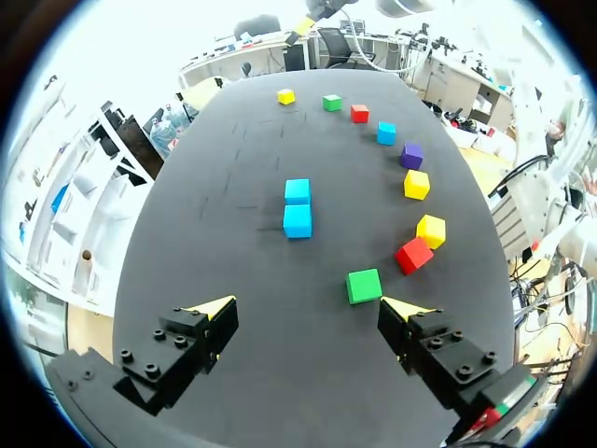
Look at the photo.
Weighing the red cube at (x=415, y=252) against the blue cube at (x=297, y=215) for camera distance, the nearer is the red cube.
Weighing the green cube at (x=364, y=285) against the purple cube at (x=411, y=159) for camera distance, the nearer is the green cube.
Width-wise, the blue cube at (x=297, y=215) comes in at 31 mm.
